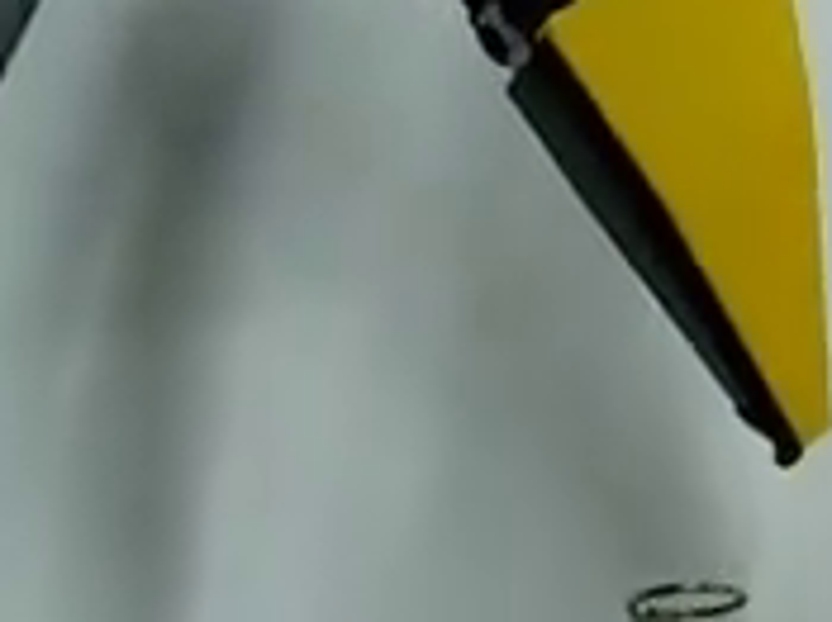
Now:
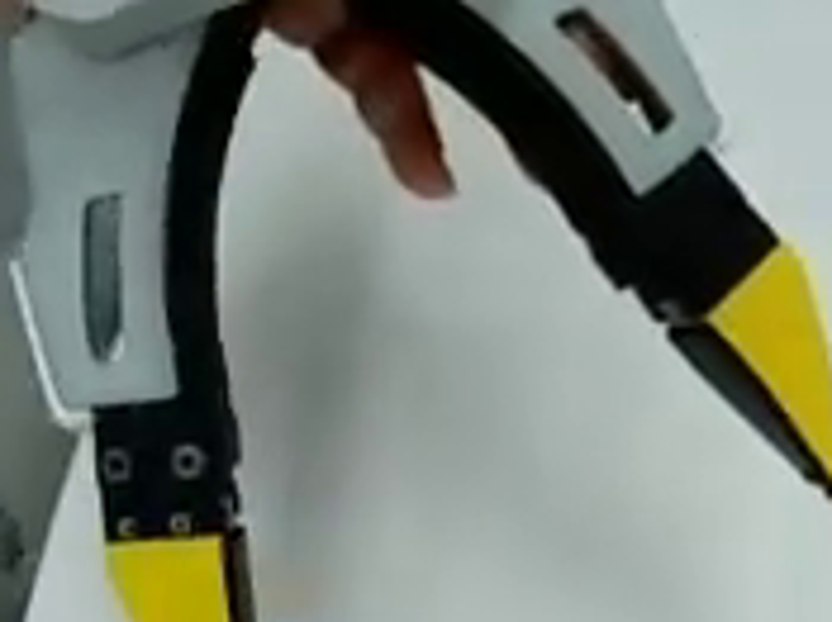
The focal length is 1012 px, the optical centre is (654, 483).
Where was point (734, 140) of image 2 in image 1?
out of view
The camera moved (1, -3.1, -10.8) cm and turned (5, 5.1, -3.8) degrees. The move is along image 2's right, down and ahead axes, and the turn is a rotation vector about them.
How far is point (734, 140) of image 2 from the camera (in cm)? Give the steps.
In image 1: out of view, so can't triangulate
Depth by eye ≈ 32.3 cm
